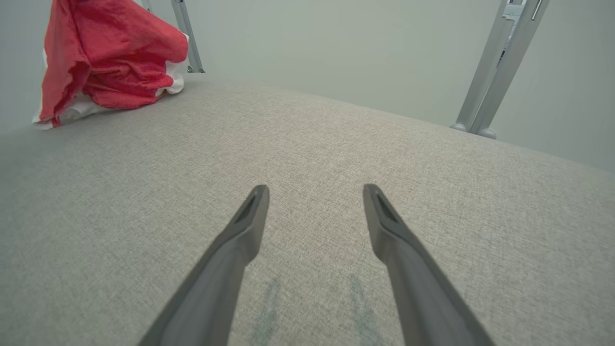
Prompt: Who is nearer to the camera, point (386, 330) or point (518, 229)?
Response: Point (386, 330)

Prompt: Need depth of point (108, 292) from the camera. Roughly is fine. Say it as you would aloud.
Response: Fifteen centimetres

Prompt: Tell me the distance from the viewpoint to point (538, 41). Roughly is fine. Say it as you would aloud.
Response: Forty-three centimetres

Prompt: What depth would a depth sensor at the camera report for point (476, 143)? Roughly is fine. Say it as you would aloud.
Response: Twenty-eight centimetres

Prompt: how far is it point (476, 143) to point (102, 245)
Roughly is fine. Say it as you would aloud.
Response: Thirty-eight centimetres

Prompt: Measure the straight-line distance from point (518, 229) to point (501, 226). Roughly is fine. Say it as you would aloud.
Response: One centimetre

